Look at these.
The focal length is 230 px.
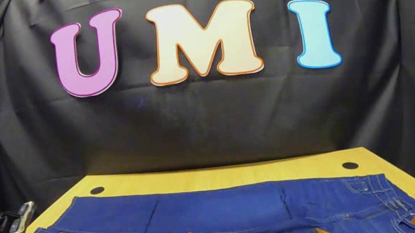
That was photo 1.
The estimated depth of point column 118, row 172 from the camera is 0.835 m.
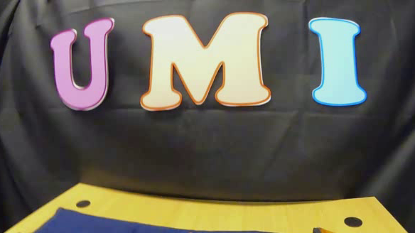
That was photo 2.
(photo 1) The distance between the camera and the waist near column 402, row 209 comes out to 0.335 m.
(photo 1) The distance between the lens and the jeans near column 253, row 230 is 0.426 m.
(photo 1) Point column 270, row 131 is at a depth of 0.802 m.
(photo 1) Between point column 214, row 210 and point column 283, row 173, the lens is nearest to point column 214, row 210.
